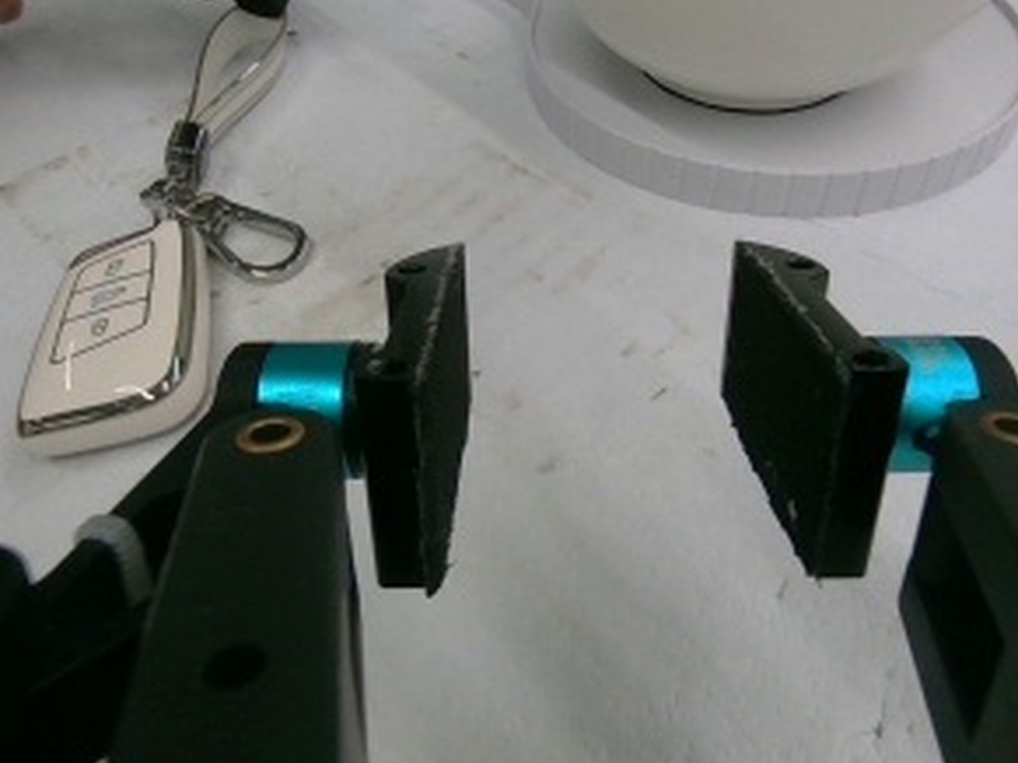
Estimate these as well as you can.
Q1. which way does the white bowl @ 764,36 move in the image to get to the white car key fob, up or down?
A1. down

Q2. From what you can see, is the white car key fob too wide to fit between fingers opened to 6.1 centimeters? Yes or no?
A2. no

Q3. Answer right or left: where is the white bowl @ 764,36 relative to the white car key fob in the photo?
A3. right

